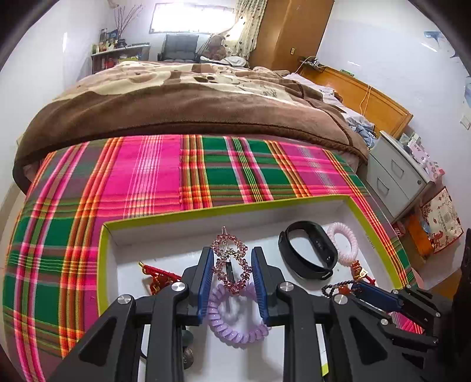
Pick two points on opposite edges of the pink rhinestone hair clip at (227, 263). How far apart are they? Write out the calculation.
Physical span: about 3.0 cm
Opposite edges: (217, 274), (245, 245)
Apparent span = sqrt((245 - 217)^2 + (274 - 245)^2) = 40 px
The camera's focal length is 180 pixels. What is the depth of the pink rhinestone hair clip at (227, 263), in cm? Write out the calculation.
Depth = focal length * physical span / apparent span = 180 * 3.0 / 40 = 13.5 cm
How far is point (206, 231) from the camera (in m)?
0.157
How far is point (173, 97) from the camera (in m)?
0.522
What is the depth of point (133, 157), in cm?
21.4
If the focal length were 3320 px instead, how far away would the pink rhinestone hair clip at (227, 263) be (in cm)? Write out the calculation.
Depth = focal length * physical span / apparent span = 3320 * 3.0 / 40 = 249.0 cm
